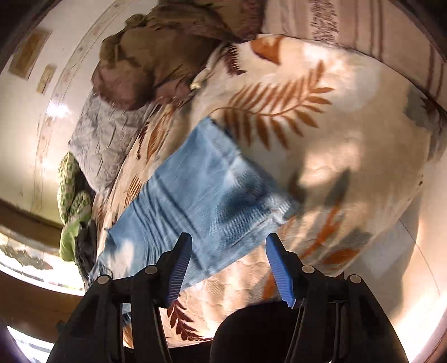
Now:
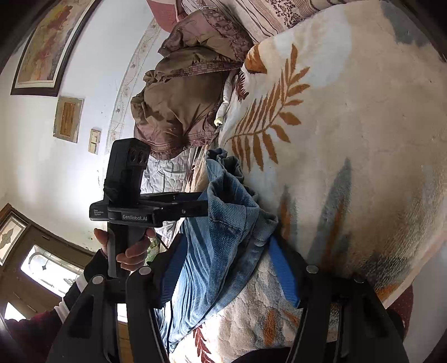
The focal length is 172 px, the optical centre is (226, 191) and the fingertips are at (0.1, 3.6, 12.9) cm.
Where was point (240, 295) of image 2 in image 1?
[241, 259]
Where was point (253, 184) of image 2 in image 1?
[255, 158]
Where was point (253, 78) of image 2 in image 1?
[258, 62]
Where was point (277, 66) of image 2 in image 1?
[298, 67]
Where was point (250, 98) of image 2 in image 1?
[249, 78]
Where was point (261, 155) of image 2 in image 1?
[267, 136]
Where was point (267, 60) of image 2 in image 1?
[288, 57]
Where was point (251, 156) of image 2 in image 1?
[251, 132]
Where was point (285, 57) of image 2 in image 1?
[309, 65]
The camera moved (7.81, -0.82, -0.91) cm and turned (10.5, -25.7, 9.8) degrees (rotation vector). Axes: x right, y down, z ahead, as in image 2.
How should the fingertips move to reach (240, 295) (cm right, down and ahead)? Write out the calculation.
Match in image 1: (241, 259)
Lens distortion: noticeable, but triangulation still works here
Without the rotation = (241, 259) rotated by (-10.5, 25.7, -9.8) degrees = (354, 304)
Disparity in x = 354 - 240 = 114 px
Pixels from centre = 354 - 226 = 128 px
Depth = (focal length × move right - pixels from centre × move ahead) / disparity = (172 × 7.81 - 128 × (-0.91)) / 114 = (1343.32 - (-116.48)) / 114 = 1459.8 / 114 = 12.8 cm
Right of the camera ≈ 1.1 cm
Down from the camera ≈ 8.9 cm
From the fingertips = (right, down, depth) - fingertips = (1.1, 8.9, 12.8) - (0.1, 3.6, 12.9) = (1.0, 5.3, -0.1) cm
Is that point where the fingertips would close? no
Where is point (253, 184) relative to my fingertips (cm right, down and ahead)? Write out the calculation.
Match in image 1: (255, 158)
Lens distortion: small
Without the rotation = (255, 158) rotated by (-10.5, 25.7, -9.8) degrees = (341, 174)
Disparity in x = 341 - 253 = 88 px
Pixels from centre = 341 - 226 = 115 px
Depth = (focal length × move right - pixels from centre × move ahead) / disparity = (172 × 7.81 - 115 × (-0.91)) / 88 = (1343.32 - (-104.65)) / 88 = 1447.97 / 88 = 16.5 cm
Right of the camera = (x - centre x) × depth / focal length = (253 - 226) × 16.5 / 172 = 2.6 cm
Down from the camera = (y - centre y) × depth / focal length = (184 - 191) × 16.5 / 172 = -0.7 cm
From the fingertips = (right, down, depth) - fingertips = (2.6, -0.7, 16.5) - (0.1, 3.6, 12.9) = (2.5, -4.3, 3.6) cm
Is that point where the fingertips would close? no
